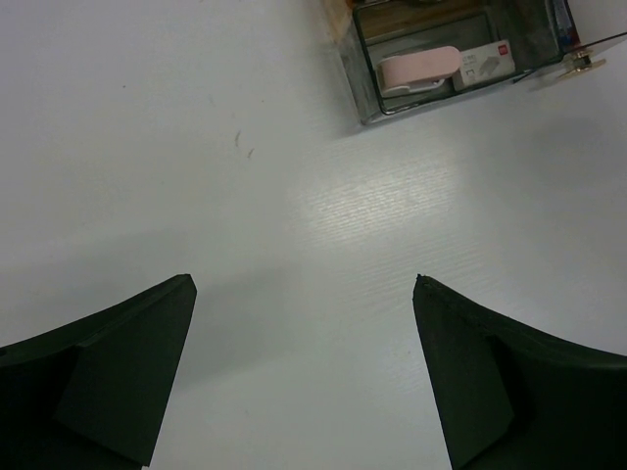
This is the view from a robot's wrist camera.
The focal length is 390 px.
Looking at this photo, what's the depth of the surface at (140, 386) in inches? 4.2
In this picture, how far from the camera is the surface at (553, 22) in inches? 11.8
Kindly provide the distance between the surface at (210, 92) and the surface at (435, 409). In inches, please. 13.8
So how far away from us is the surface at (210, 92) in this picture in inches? 12.8
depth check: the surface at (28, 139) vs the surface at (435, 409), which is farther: surface at (435, 409)
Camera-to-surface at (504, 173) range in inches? 14.4
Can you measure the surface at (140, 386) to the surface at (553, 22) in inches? 14.6
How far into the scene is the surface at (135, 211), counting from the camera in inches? 12.5
